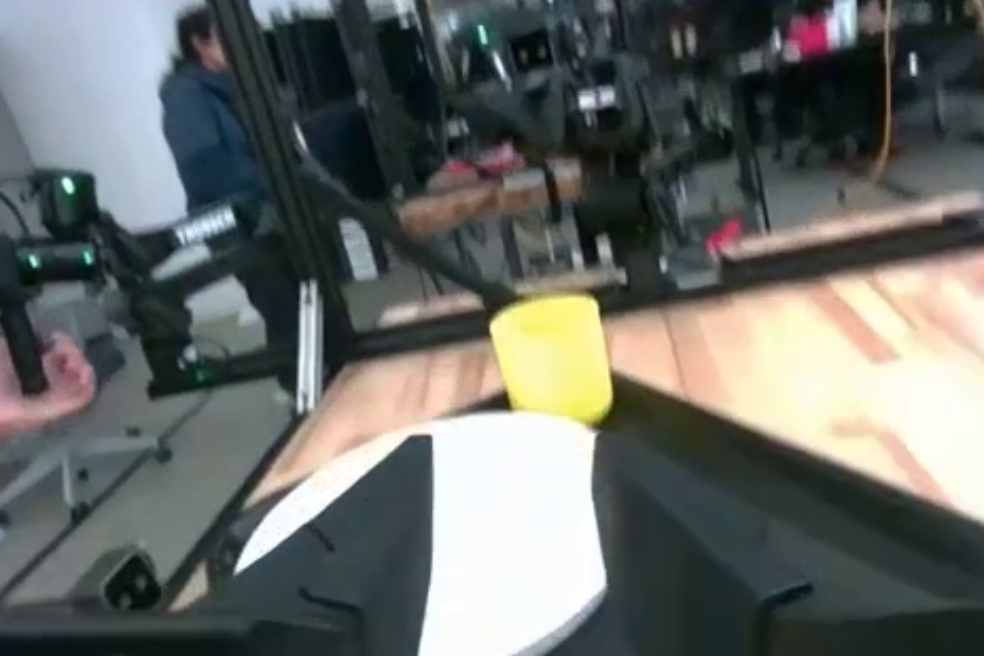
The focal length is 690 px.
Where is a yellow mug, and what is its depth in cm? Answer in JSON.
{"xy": [548, 342], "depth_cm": 52.1}
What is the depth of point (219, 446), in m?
2.721
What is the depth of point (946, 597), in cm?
31.5
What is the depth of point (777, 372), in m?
0.561
